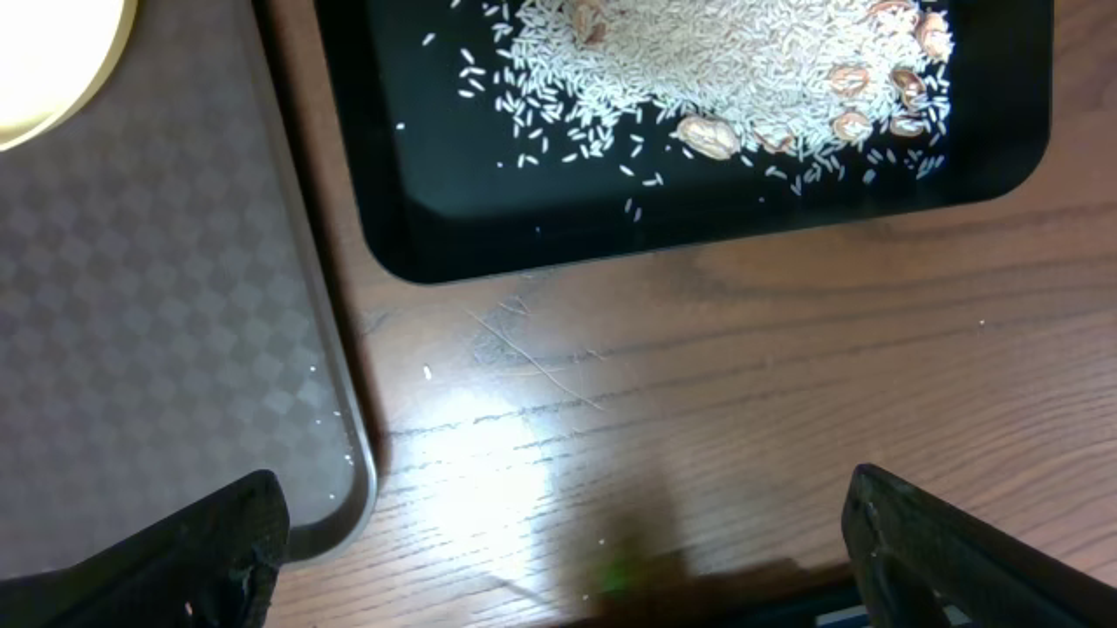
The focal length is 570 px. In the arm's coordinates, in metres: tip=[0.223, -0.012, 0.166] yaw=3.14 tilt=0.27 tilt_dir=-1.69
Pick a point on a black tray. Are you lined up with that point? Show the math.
Black tray: at (466, 218)
Where the gripper would land: (543, 323)
Error right in the image ≈ -0.035 m
Error up in the image ≈ 0.049 m
Image right, in the arm's axes = (cos(yaw), sin(yaw)) = (cos(3.14), sin(3.14)) = (-1.000, 0.002)
Image up, in the arm's axes = (-sin(yaw), cos(yaw)) = (-0.002, -1.000)
Move = error right * image right + error up * image up = -0.035 * (-1.000, 0.002) + 0.049 * (-0.002, -1.000) = (0.035, -0.049) m
New position = tip + move = (0.223, -0.012) + (0.035, -0.049) = (0.258, -0.061) m
Distance to move = sqrt(0.035^2 + (-0.049)^2) = 0.060 m
Lined up (within 0.02 m)? 0.060 >= 0.02, so no
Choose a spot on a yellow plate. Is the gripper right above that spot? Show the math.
Yellow plate: at (63, 35)
Where the gripper would land: (543, 323)
Error right in the image ≈ -0.201 m
Error up in the image ≈ 0.126 m
Image right, in the arm's axes = (cos(yaw), sin(yaw)) = (cos(3.14), sin(3.14)) = (-1.000, 0.002)
Image up, in the arm's axes = (-sin(yaw), cos(yaw)) = (-0.002, -1.000)
Move = error right * image right + error up * image up = -0.201 * (-1.000, 0.002) + 0.126 * (-0.002, -1.000) = (0.201, -0.126) m
New position = tip + move = (0.223, -0.012) + (0.201, -0.126) = (0.424, -0.138) m
Distance to move = sqrt(0.201^2 + (-0.126)^2) = 0.237 m
Lined up (within 0.02 m)? 0.237 >= 0.02, so no
